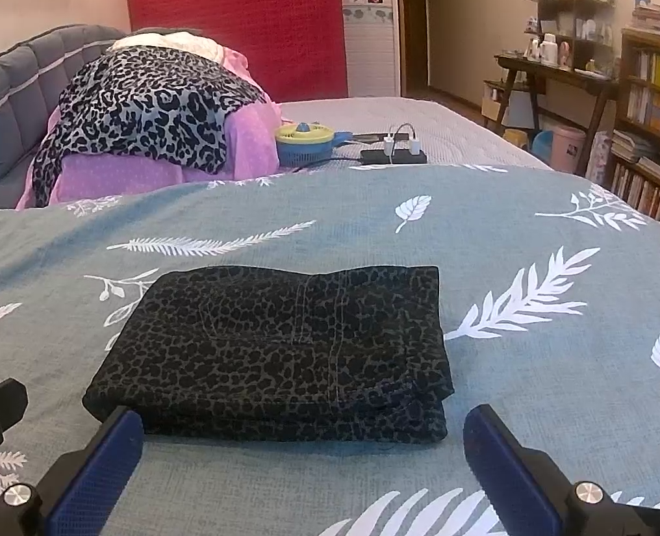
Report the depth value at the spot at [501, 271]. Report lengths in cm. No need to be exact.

46

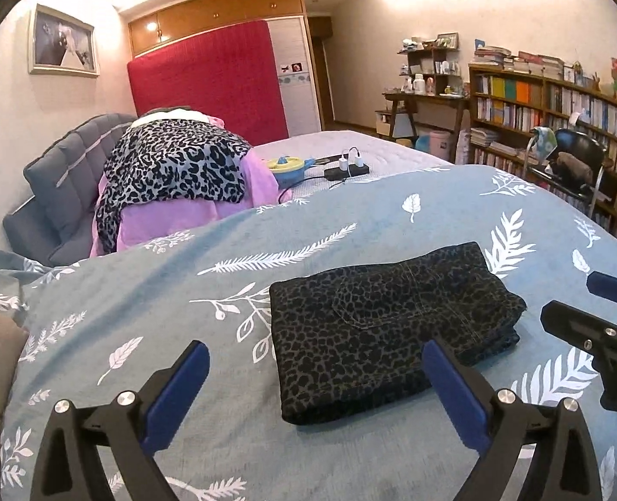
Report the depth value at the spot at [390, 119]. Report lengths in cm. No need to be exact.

302

